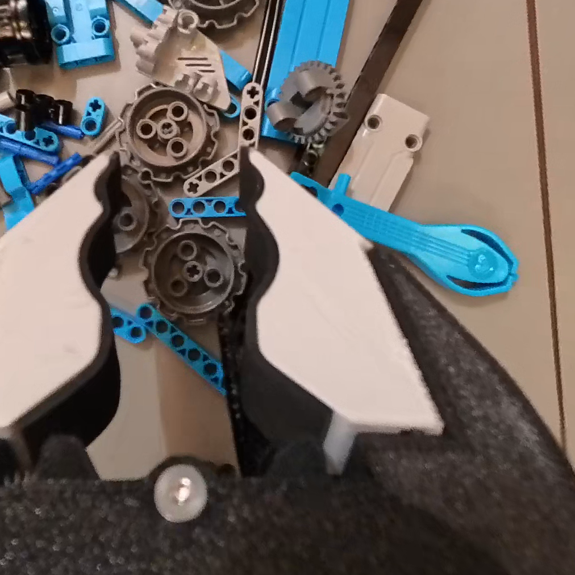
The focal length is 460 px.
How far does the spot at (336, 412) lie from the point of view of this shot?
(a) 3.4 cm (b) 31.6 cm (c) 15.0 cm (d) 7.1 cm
d
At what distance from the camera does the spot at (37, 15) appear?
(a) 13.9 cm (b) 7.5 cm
a
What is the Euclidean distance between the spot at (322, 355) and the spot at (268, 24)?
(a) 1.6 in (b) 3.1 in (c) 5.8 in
c
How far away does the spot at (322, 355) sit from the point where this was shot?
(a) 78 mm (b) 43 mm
a
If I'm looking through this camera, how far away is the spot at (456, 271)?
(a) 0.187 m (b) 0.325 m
a
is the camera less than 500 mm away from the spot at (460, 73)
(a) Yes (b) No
a
